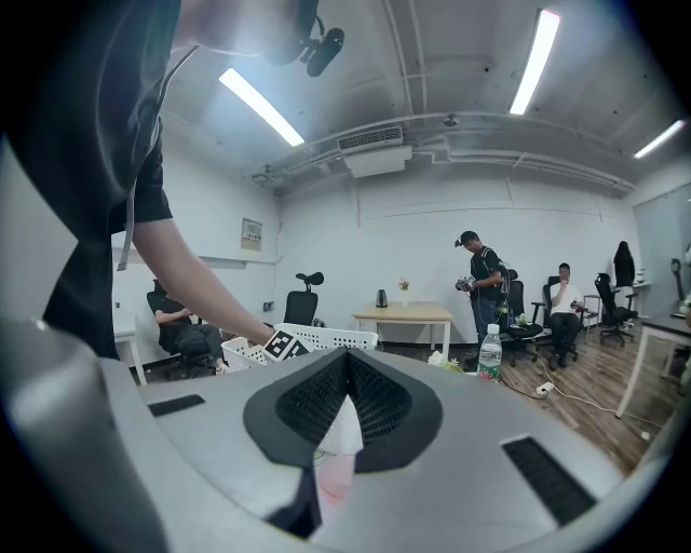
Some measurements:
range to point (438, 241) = 92 in
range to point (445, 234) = 91 in
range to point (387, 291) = 102 in
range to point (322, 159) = 95 in
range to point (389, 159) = 84 in
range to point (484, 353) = 14 in
